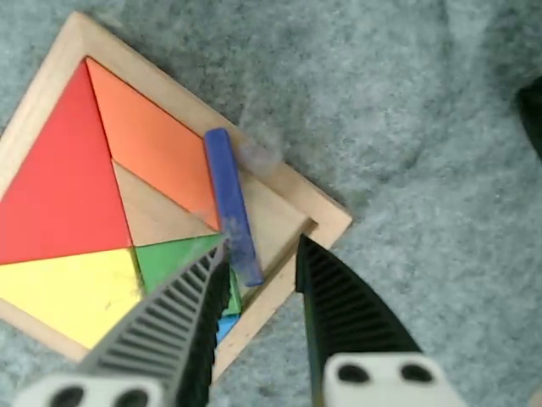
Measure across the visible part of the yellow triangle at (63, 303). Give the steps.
Physical span ≈ 5.1 cm
Opposite edges: (20, 310), (142, 293)
Apparent span = √((142 - 20)² + (310 - 293)²) = 123 px
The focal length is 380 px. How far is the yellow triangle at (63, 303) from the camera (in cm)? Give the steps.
Distance = focal length · physical span / apparent span = 380 · 5.1 / 123 = 15.8 cm
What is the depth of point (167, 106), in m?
0.134
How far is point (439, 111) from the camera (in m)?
0.144
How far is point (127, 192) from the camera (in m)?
0.142
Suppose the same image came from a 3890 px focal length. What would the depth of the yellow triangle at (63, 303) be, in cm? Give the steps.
Distance = focal length · physical span / apparent span = 3890 · 5.1 / 123 = 161.3 cm
